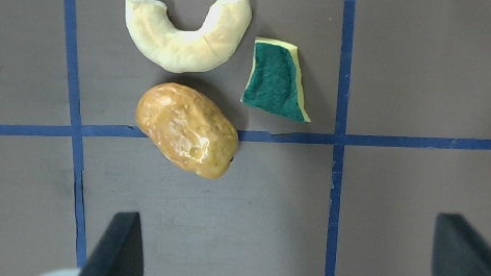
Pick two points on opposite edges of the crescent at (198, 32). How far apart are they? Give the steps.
Real size ≈ 9.5 cm
Edge pixels: (129, 33), (245, 32)
Size in the image = √((245 - 129)² + (33 - 32)²) = 116 px
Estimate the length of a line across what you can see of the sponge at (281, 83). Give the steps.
Real size ≈ 6.0 cm
Edge pixels: (274, 115), (291, 44)
Size in the image = √((291 - 274)² + (115 - 44)²) = 73 px
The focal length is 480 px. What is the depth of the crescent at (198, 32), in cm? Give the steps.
Distance = focal length × real size / size in the image = 480 × 9.5 / 116 = 39.3 cm
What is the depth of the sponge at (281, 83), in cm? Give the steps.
Distance = focal length × real size / size in the image = 480 × 6.0 / 73 = 39.5 cm
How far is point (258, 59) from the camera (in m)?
0.395
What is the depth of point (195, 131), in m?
0.382
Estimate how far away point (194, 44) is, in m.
0.391
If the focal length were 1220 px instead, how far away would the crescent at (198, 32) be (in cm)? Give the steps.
Distance = focal length × real size / size in the image = 1220 × 9.5 / 116 = 99.9 cm
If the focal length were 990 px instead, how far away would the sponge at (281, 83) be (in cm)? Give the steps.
Distance = focal length × real size / size in the image = 990 × 6.0 / 73 = 81.4 cm
